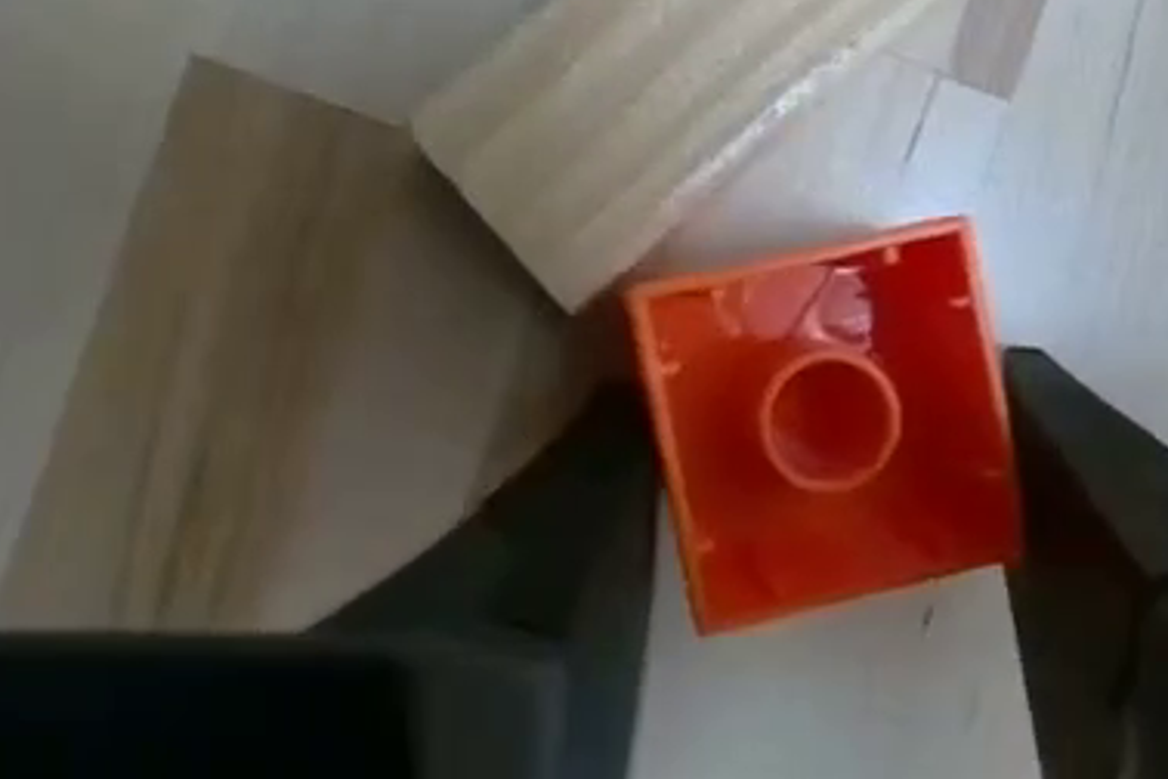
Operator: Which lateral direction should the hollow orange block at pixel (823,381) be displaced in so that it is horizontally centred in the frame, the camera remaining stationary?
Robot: Left.
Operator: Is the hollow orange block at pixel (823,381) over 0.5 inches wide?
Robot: Yes.
